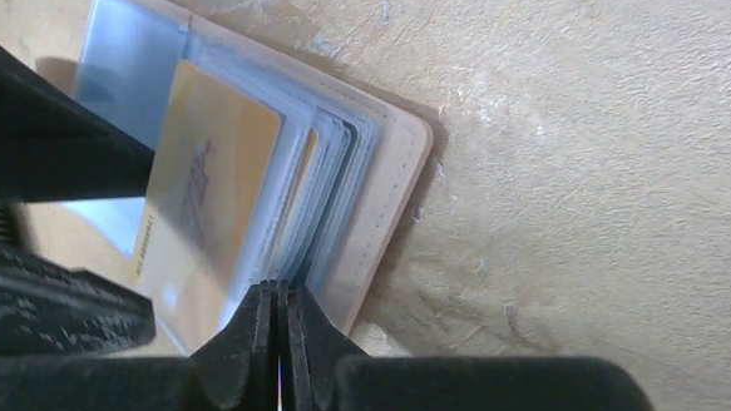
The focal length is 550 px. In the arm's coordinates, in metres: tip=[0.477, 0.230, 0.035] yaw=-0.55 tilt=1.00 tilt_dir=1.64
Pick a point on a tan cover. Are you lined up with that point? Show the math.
Tan cover: pixel (393, 179)
Spot straight below the gripper: (326, 293)
Offset right in the picture: about 0.026 m
Offset up in the picture: about 0.034 m
Picture right, in the arm's axes = (cos(yaw), sin(yaw)) = (cos(-0.55), sin(-0.55)) = (0.853, -0.523)
Picture up, in the arm's axes = (-sin(yaw), cos(yaw)) = (0.523, 0.853)
Move = offset right * picture right + offset up * picture up = 0.026 * (0.853, -0.523) + 0.034 * (0.523, 0.853) = (0.040, 0.015) m
Target = tip + move = (0.477, 0.230) + (0.040, 0.015) = (0.517, 0.245) m
Distance to move = sqrt(0.040^2 + 0.015^2) = 0.043 m
Lined up (within 0.02 m)? 0.043 >= 0.02, so no
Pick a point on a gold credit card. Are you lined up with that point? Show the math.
Gold credit card: pixel (205, 192)
Spot straight below the gripper: (326, 293)
Offset right in the picture: about -0.031 m
Offset up in the picture: about 0.030 m
Picture right, in the arm's axes = (cos(yaw), sin(yaw)) = (cos(-0.55), sin(-0.55)) = (0.853, -0.523)
Picture up, in the arm's axes = (-sin(yaw), cos(yaw)) = (0.523, 0.853)
Move = offset right * picture right + offset up * picture up = -0.031 * (0.853, -0.523) + 0.030 * (0.523, 0.853) = (-0.011, 0.042) m
Target = tip + move = (0.477, 0.230) + (-0.011, 0.042) = (0.466, 0.272) m
Distance to move = sqrt((-0.011)^2 + 0.042^2) = 0.043 m
Lined up (within 0.02 m)? 0.043 >= 0.02, so no
